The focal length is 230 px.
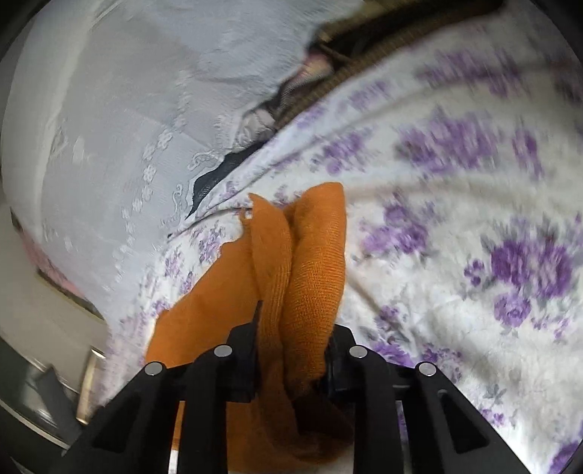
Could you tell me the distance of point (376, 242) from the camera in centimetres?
12.8

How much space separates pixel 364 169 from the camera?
16.1 centimetres

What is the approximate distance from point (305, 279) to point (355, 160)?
4.36 inches

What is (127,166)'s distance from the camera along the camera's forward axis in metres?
0.490

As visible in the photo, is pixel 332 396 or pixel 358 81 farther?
pixel 358 81

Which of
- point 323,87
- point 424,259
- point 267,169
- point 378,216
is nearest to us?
point 424,259

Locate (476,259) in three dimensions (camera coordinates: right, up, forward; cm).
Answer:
(8.1, -0.8, 7.8)

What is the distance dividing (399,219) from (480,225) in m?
0.050

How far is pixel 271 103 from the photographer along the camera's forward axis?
1.337 feet

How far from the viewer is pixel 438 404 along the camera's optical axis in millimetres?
46

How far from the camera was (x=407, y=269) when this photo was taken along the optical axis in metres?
0.104

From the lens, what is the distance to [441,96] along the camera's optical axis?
125 millimetres

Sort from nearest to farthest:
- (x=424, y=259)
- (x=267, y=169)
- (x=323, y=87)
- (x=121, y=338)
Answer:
(x=424, y=259), (x=267, y=169), (x=323, y=87), (x=121, y=338)

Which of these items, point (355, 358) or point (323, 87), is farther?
point (323, 87)

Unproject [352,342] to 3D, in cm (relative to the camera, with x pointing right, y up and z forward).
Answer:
(2.5, -4.2, 8.5)

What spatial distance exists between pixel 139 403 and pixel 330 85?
0.464 m

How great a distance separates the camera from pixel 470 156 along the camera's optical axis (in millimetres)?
98

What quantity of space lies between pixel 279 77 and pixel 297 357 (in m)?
0.433

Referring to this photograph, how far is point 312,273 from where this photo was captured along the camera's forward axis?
107mm

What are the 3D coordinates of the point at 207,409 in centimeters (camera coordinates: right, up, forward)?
(-2.3, -4.7, 4.8)

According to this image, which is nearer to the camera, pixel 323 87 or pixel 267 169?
pixel 267 169

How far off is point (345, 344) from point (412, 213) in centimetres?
8.1

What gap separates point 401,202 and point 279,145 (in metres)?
0.172
